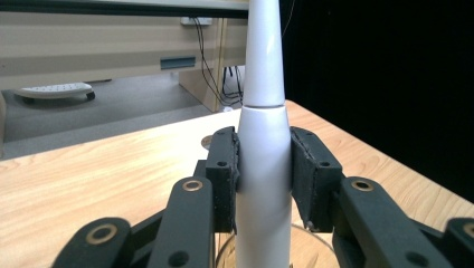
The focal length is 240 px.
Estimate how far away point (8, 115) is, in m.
1.34
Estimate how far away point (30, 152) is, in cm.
112.0
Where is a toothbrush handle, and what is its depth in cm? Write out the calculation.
Position in the image: (264, 168)
Opposite edges: (238, 133), (290, 133)
Apparent span = 290 - 238 = 52 px
True span ≈ 2.0 cm
Depth = focal length × true span / apparent span = 240 × 2.0 / 52 = 9.2 cm
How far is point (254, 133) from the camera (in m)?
0.09
